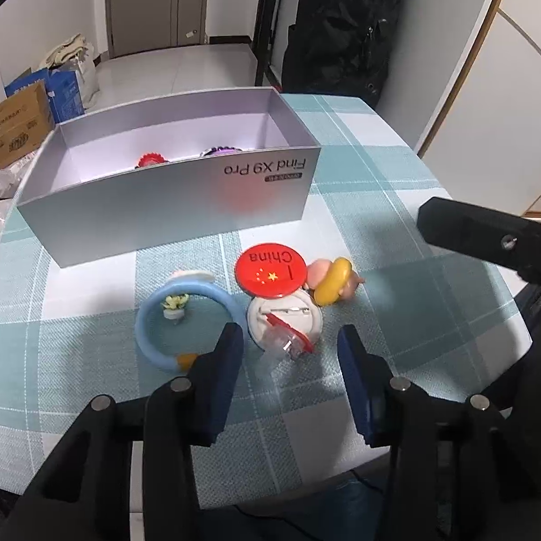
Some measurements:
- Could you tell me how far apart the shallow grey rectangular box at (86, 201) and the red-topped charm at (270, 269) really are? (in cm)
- 11.3 cm.
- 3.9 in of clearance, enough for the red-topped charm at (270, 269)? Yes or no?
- Yes.
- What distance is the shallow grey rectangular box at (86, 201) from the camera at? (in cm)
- 11.4 cm.
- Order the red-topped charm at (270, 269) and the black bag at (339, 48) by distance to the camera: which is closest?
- The red-topped charm.
